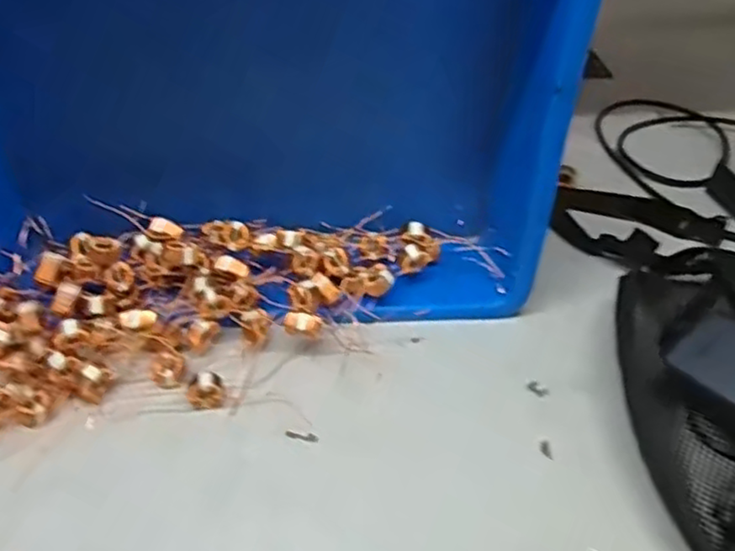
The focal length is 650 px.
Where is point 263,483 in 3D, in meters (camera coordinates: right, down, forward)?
(-0.068, 0.131, 0.424)

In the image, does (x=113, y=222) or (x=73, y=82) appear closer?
(x=73, y=82)

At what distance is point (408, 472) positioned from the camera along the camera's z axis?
441mm

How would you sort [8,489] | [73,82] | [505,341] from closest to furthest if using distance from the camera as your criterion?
[8,489]
[73,82]
[505,341]

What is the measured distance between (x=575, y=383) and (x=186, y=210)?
0.341m

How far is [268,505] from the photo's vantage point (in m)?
0.415

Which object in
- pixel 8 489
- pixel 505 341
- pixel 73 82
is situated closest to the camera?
pixel 8 489

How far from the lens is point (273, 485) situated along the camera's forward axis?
42.4 centimetres

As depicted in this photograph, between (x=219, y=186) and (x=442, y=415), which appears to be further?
(x=219, y=186)

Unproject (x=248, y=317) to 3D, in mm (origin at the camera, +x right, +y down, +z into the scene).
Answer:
(-91, 31, 490)

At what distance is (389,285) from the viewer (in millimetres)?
511

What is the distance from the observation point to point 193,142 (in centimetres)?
53.6

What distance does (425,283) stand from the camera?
0.535 m

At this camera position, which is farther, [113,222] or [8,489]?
[113,222]

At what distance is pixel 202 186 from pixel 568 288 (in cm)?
32.3

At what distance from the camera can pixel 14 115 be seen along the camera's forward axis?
1.443 feet

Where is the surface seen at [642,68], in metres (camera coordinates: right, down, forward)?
(0.544, -0.417, 1.335)

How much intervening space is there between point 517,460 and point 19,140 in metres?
0.415

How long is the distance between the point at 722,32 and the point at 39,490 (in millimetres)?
1321

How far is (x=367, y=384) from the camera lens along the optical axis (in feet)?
1.588

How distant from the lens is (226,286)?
50.2 centimetres

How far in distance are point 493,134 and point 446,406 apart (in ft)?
0.695

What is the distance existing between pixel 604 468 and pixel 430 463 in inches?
4.27
